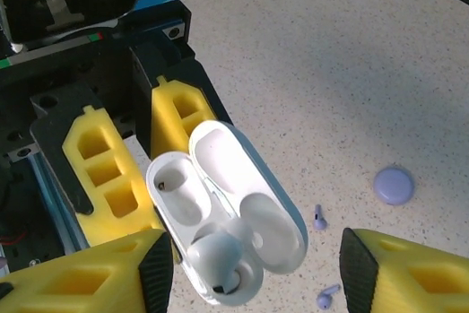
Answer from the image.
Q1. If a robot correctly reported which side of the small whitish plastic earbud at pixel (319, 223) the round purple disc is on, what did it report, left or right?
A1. right

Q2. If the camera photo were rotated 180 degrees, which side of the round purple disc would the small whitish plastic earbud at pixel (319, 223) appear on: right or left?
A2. right

